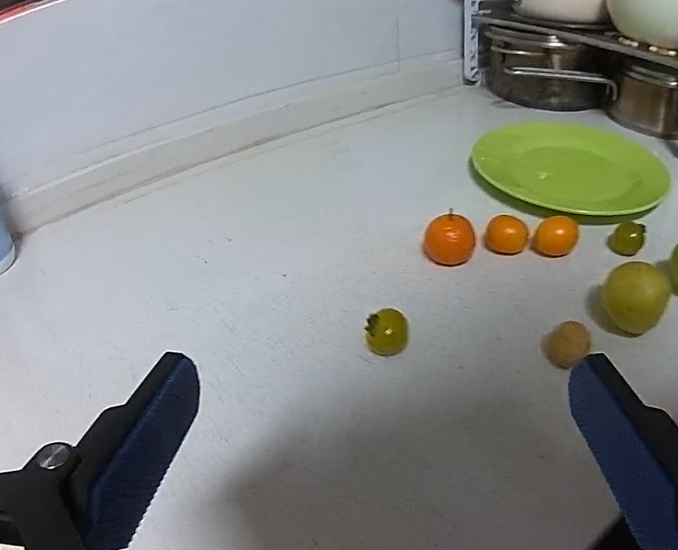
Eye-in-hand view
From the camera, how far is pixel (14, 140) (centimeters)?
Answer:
Approximately 44cm
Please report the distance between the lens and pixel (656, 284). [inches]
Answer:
Approximately 10in
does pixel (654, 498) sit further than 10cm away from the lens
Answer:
No
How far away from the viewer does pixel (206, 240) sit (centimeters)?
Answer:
Approximately 43cm
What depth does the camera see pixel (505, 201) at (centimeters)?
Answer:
Approximately 43cm
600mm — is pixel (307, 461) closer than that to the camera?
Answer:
Yes
